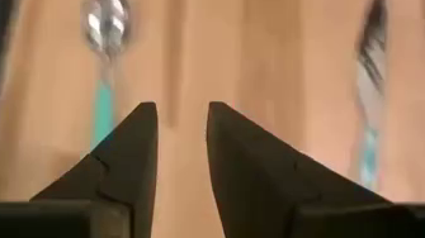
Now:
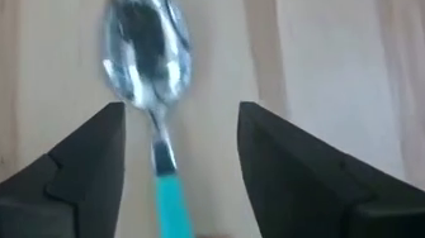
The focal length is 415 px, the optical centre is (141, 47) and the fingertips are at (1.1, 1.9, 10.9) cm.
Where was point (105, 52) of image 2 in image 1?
[86, 13]
